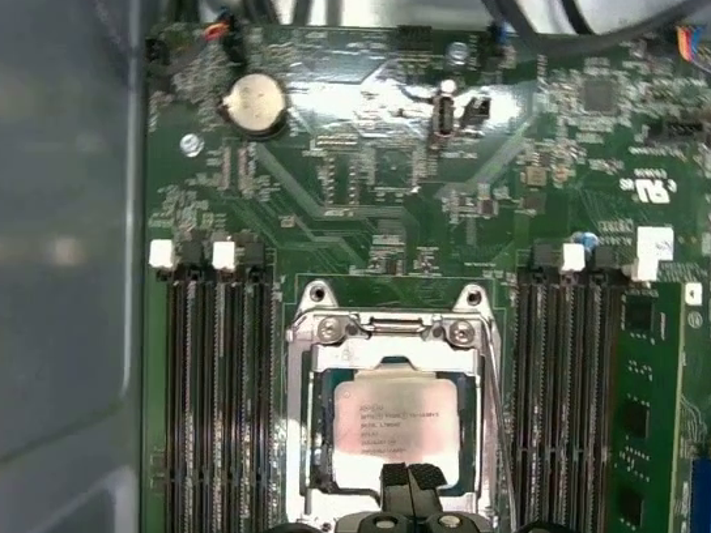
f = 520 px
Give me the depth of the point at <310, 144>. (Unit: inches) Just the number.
7.4

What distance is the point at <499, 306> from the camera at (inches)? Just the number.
7.3

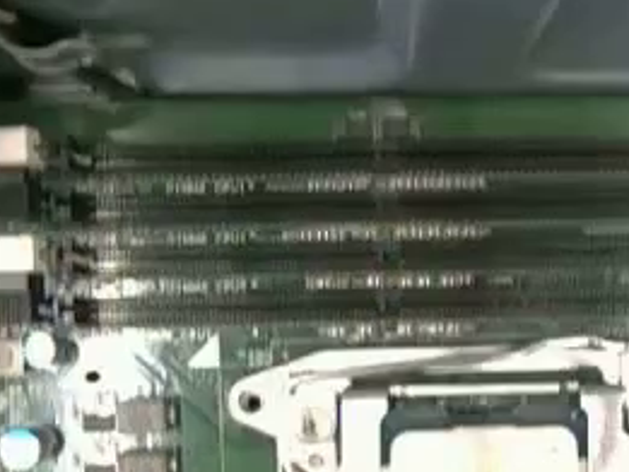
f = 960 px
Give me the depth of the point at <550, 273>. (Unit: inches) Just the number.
7.8

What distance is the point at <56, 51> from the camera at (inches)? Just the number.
7.3

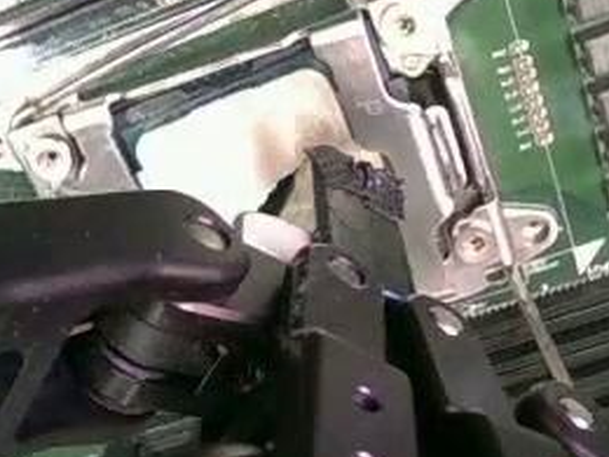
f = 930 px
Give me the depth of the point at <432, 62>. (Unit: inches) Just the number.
6.8

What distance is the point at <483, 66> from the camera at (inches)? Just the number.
6.8

